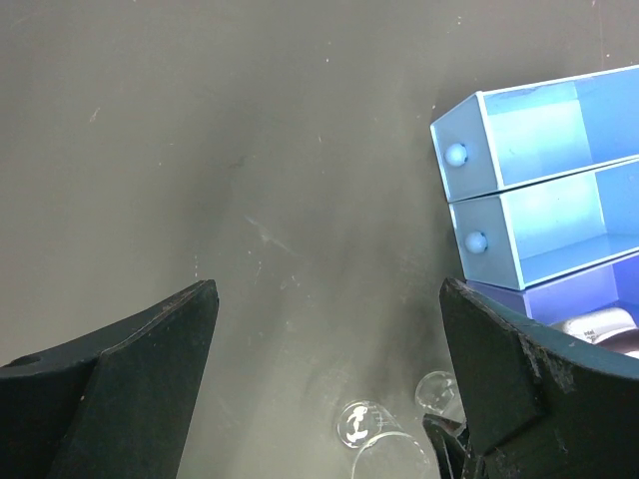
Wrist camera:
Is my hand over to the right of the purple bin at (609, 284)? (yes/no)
No.
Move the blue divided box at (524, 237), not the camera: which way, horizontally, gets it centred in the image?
Left.
